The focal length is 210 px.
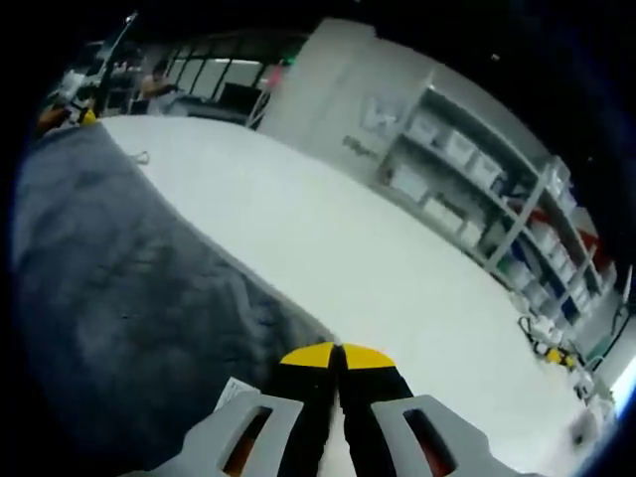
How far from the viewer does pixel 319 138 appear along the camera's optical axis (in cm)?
237.2

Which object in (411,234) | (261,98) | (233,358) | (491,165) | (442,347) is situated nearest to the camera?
(233,358)

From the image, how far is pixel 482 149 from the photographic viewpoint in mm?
1817

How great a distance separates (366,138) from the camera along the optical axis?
224.0cm

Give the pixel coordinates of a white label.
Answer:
[231,393]

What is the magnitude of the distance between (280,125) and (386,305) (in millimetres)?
2705

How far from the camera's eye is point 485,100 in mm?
1598

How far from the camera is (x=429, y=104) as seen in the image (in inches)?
67.99

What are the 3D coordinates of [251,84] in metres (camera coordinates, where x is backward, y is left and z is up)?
(-2.773, 1.472, 2.970)

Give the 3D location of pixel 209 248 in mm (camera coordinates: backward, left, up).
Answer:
(-143, 96, -1)

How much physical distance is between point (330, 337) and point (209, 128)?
728mm

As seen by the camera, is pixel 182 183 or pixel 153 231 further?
pixel 182 183

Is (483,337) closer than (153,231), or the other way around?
(153,231)

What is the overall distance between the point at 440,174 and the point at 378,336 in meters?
2.505

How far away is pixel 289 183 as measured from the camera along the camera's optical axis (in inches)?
14.86

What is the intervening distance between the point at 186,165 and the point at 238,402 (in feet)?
1.027

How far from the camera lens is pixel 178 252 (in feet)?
0.399

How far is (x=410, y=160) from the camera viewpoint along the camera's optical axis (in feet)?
7.161
